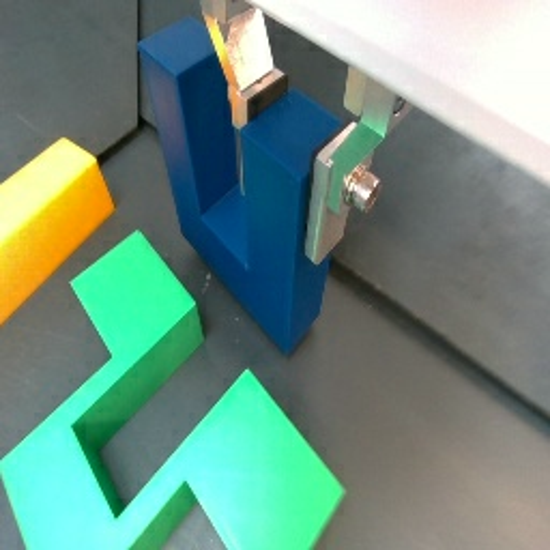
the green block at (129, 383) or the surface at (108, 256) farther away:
The surface at (108, 256)
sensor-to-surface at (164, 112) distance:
7 in
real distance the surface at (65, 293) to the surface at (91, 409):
4 in
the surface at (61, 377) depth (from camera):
8 in
